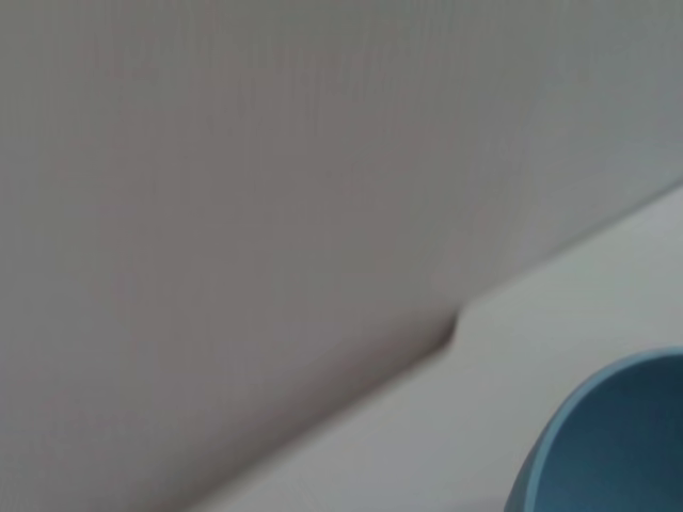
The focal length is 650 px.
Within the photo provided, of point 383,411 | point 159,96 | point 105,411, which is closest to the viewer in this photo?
point 159,96

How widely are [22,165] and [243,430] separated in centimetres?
21.2

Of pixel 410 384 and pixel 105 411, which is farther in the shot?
pixel 410 384

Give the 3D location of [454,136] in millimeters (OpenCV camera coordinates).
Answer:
(72, -74, 391)

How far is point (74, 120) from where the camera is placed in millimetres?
244

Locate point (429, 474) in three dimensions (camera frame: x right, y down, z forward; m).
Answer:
(0.052, 0.118, 0.357)

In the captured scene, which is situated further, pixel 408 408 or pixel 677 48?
pixel 677 48

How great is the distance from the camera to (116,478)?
34.2 centimetres

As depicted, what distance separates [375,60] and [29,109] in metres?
0.16

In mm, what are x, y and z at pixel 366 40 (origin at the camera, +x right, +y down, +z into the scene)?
(15, -105, 312)

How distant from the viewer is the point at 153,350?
0.32 meters

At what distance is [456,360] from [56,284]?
0.26 metres

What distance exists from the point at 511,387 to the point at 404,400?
0.226 ft

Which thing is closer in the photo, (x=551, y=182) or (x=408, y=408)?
(x=408, y=408)

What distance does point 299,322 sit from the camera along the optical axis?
14.99 inches

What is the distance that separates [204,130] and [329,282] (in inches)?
5.24

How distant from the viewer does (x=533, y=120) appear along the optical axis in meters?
0.43

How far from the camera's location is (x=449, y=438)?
1.237 ft

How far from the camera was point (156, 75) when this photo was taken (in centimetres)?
25.5

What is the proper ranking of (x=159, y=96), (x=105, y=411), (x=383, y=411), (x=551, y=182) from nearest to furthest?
(x=159, y=96) → (x=105, y=411) → (x=383, y=411) → (x=551, y=182)

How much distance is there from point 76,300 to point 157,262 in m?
0.04

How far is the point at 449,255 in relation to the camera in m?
0.45

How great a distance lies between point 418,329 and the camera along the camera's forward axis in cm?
46.7
